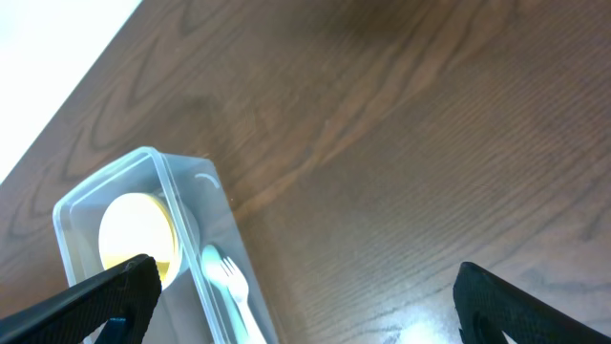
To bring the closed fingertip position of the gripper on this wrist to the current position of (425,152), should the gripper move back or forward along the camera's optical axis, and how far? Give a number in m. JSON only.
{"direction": "forward", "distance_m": 0.198}

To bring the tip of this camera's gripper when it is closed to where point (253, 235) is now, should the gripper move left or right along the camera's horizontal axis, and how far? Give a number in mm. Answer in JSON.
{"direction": "left", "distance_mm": 58}

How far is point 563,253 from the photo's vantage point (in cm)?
25.1

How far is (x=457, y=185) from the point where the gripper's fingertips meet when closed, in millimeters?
236

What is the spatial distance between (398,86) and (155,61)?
334mm

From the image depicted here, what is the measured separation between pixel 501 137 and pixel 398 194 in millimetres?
102

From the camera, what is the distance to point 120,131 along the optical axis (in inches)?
18.11

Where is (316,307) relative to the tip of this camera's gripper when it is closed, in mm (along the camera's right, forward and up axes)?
(15, 243, -114)

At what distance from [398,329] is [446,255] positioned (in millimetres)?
88

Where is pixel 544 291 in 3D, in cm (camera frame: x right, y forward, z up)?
(20.2, 25.6, -10.1)

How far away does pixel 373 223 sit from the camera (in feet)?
1.02

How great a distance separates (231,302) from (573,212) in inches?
13.90

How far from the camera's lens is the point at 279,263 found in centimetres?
35.6

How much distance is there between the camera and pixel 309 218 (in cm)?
34.0

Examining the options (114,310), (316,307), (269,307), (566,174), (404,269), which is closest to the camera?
(114,310)

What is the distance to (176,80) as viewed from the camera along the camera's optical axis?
1.363 ft

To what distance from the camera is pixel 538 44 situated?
0.26 metres

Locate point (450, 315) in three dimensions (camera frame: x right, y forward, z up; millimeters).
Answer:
(137, 285, -134)

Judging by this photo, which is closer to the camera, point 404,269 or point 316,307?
point 404,269

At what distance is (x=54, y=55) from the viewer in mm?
452

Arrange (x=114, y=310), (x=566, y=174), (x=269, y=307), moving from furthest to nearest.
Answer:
1. (x=269, y=307)
2. (x=566, y=174)
3. (x=114, y=310)

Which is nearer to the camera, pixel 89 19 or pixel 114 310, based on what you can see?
pixel 114 310

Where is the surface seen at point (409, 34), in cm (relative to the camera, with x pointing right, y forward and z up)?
(10.3, 29.8, 13.1)

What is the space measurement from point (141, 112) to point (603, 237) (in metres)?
0.53

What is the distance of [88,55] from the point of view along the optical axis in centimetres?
47.3

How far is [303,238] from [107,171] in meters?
0.22

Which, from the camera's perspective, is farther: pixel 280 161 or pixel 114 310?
pixel 280 161
